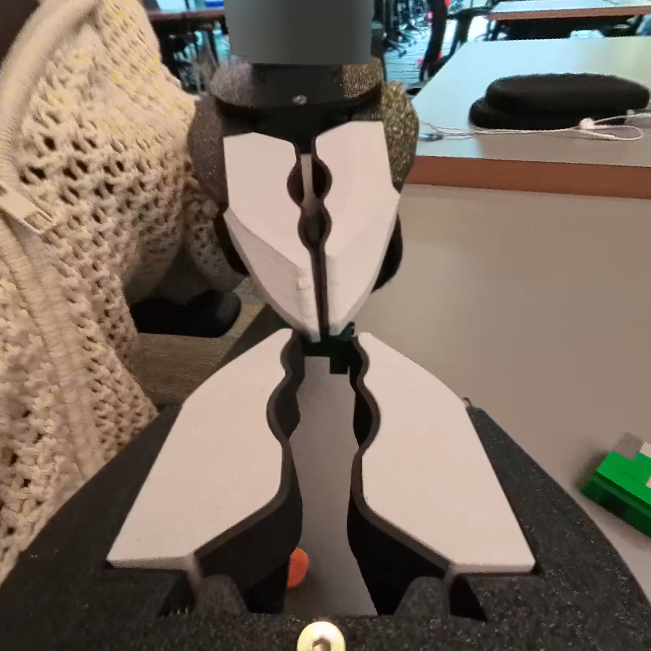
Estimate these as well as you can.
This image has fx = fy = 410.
the grey table at column 548, row 329 z distance from camera = 26.9 cm
depth of the small dark green lego assembly at column 331, row 347 = 13.3 cm
the spot at pixel column 581, row 406 distance to camera = 21.5 cm
distance from camera to the spot at pixel column 474, row 27 = 371.1 cm
the small dark green lego assembly at column 331, row 347 distance from the grey table at column 548, row 329 = 19.9 cm
the spot at pixel column 151, row 68 distance to camera = 29.9 cm
the spot at pixel column 489, row 452 range from camera = 8.0 cm
lens-to-spot at pixel column 390, row 176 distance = 14.6 cm
